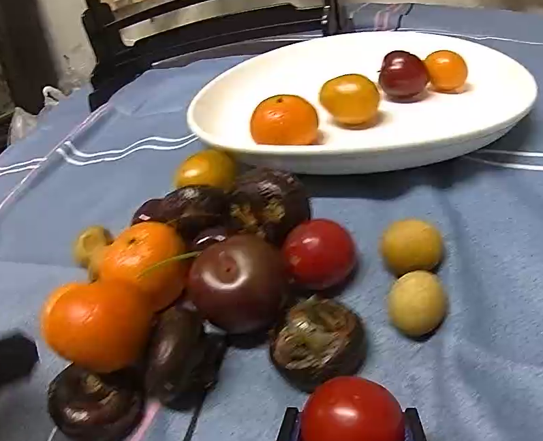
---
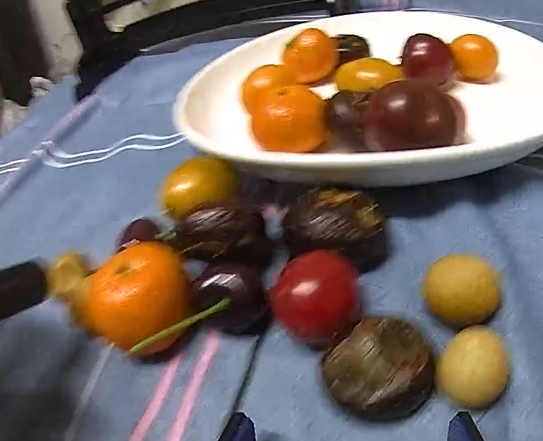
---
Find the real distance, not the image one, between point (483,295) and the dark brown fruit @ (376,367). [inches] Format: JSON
{"estimate_in": 1.7}
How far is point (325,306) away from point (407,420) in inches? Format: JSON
{"estimate_in": 1.8}
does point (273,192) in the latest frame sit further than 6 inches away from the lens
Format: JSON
{"estimate": true}
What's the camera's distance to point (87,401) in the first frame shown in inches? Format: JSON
{"estimate_in": 5.7}
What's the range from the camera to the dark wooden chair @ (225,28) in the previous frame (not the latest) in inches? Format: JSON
{"estimate_in": 20.5}
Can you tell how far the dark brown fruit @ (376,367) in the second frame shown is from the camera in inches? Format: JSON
{"estimate_in": 4.5}
